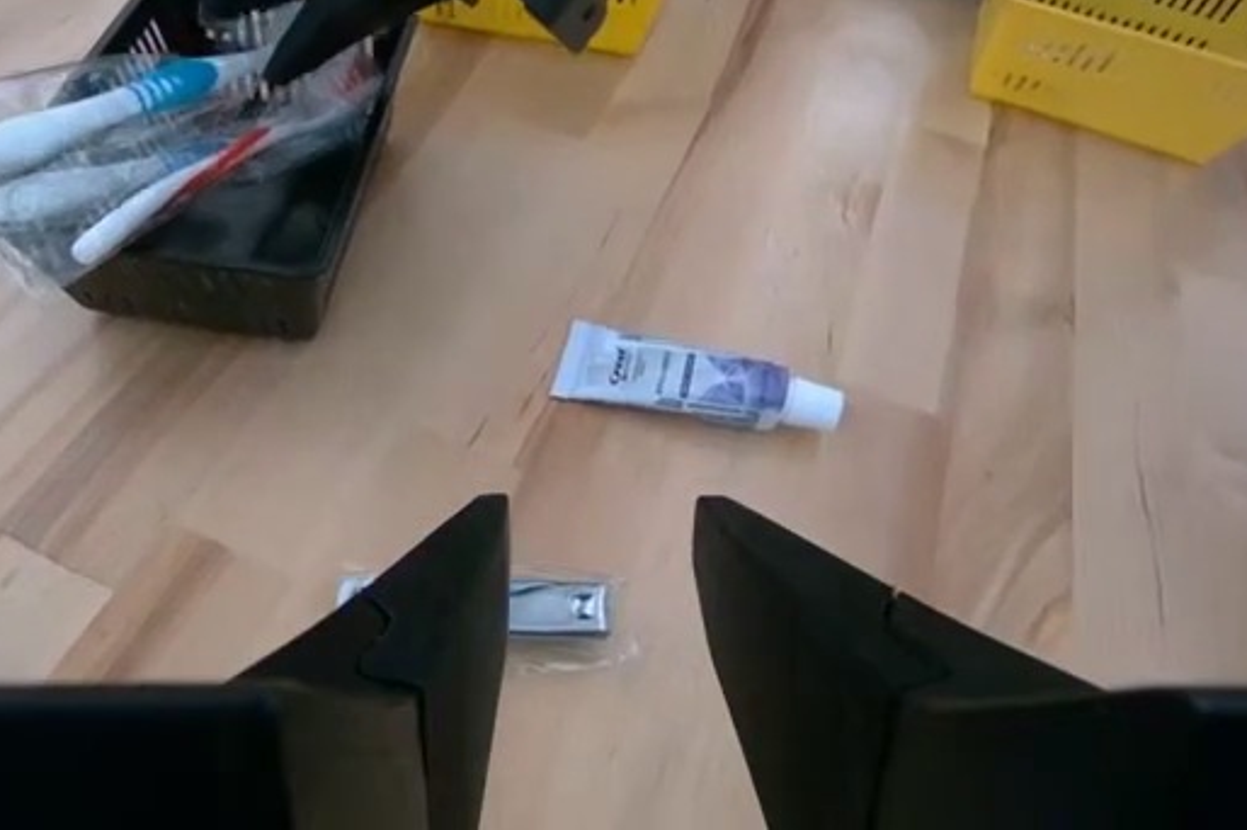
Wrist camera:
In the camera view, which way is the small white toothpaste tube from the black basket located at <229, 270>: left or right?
right

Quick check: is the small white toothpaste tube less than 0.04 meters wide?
yep

